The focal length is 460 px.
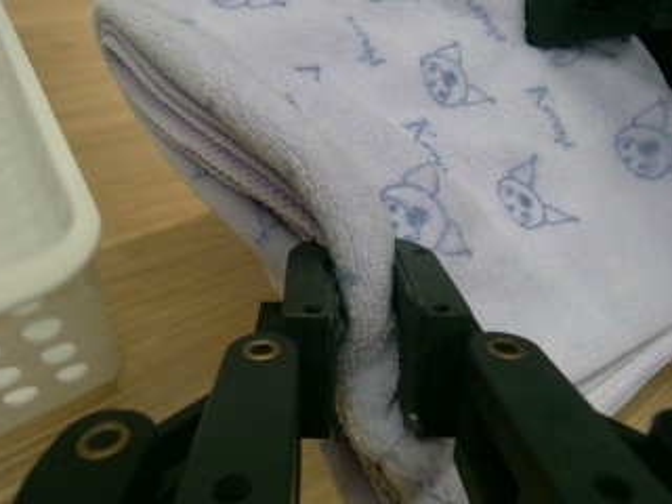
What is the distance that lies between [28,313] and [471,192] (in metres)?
0.124

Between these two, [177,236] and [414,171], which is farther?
[177,236]

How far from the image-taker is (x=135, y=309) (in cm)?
18.1

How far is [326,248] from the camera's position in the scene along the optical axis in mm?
97

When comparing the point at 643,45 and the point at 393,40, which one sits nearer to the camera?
the point at 393,40

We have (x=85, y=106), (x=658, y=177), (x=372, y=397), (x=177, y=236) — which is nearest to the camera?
(x=372, y=397)

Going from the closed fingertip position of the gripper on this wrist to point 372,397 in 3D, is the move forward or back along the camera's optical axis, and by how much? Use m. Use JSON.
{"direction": "back", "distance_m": 0.026}

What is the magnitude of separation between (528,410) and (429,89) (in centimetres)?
12.1

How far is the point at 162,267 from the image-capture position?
19.6 cm

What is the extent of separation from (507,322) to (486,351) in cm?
5.4

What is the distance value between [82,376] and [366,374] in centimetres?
10.6

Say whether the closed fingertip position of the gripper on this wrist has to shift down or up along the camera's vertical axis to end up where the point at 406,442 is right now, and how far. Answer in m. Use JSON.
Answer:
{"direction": "down", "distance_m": 0.028}

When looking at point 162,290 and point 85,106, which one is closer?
point 162,290

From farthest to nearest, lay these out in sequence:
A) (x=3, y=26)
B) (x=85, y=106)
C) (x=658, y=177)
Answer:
(x=85, y=106)
(x=658, y=177)
(x=3, y=26)

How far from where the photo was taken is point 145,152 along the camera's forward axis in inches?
9.40

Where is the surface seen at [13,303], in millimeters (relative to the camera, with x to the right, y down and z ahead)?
(-66, 11, 90)

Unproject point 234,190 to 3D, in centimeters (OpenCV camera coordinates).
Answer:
(-2.6, -1.6, 11.3)

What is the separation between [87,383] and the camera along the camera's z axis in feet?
0.488

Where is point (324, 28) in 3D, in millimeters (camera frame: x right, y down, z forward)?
(-4, -72, 147)

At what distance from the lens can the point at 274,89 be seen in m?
0.106

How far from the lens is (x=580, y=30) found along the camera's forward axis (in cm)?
17.3

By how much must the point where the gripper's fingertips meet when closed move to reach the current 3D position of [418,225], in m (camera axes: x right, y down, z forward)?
(0.017, -0.014, 0.003)

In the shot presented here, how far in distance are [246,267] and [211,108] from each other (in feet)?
0.384

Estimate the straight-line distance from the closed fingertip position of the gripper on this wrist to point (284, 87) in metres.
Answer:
0.053

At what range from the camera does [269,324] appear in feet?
0.275

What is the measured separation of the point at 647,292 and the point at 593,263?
0.058 feet

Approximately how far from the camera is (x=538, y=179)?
0.507 feet
